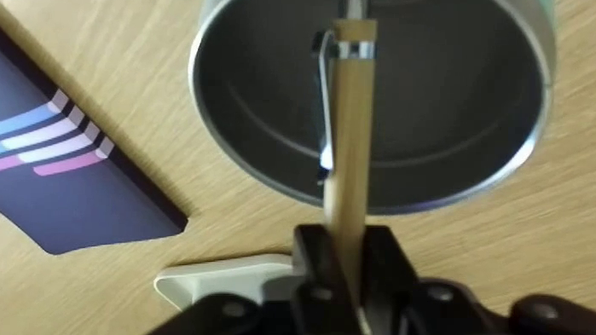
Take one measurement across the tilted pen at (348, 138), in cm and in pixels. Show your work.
Actual size ~ 1.1 cm
Edges: (325, 137), (371, 139)
Size in the image = sqrt((371 - 325)**2 + (139 - 137)**2) = 46 px
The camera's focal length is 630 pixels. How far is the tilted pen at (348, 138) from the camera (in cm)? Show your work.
Depth = focal length * actual size / size in the image = 630 * 1.1 / 46 = 15.1 cm
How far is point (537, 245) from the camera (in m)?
0.375
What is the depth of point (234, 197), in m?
0.405
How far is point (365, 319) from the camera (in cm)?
15.9
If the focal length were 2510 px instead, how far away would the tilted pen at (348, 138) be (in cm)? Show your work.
Depth = focal length * actual size / size in the image = 2510 * 1.1 / 46 = 60.0 cm
